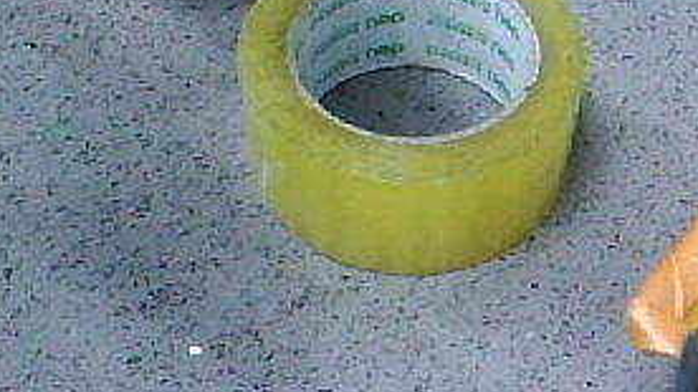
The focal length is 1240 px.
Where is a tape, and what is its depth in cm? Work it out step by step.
Location: (403, 206)
Edges: (246, 107), (577, 107)
Span in pixels = 577 − 246 = 331 px
True span ≈ 10.2 cm
Distance = focal length × true span ÷ span in pixels = 1240 × 10.2 ÷ 331 = 38.2 cm
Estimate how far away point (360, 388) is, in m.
0.370
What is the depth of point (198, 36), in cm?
46.5
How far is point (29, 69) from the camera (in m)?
0.450
